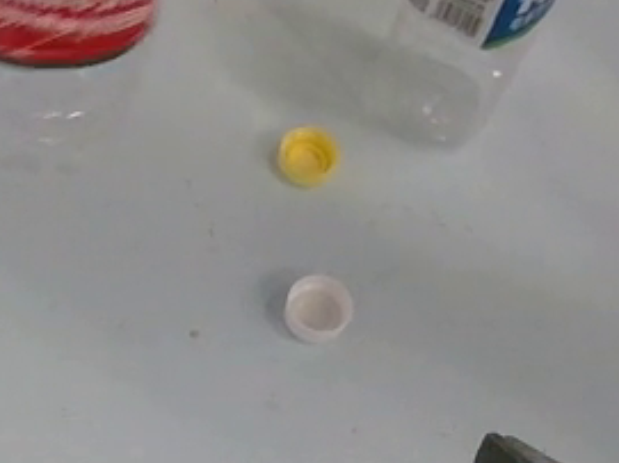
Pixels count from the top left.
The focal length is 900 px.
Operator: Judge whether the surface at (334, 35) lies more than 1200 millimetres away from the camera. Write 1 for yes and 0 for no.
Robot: 0
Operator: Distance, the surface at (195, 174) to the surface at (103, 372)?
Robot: approx. 120 millimetres
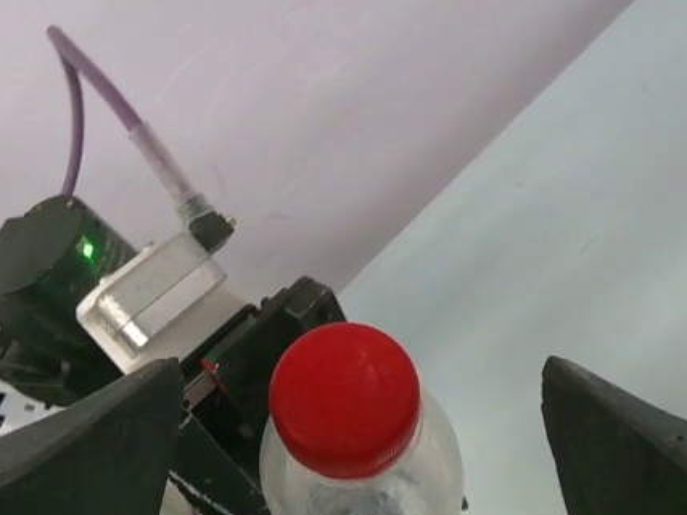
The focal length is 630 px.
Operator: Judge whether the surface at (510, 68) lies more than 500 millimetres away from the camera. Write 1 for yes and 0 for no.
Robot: 1
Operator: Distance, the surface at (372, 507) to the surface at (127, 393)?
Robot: approx. 91 millimetres
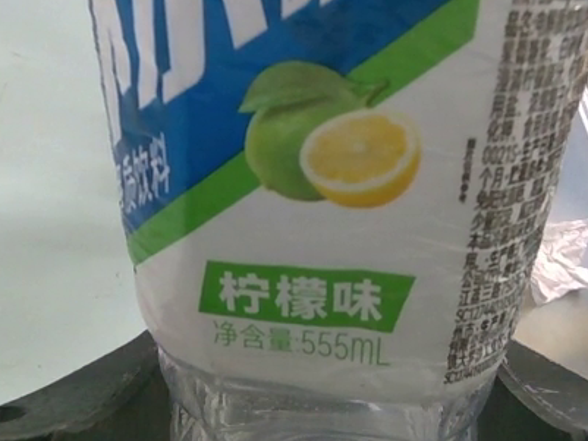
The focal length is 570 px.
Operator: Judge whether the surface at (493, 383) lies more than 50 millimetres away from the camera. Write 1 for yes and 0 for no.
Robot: 1
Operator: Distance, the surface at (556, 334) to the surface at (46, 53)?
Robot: approx. 592 millimetres
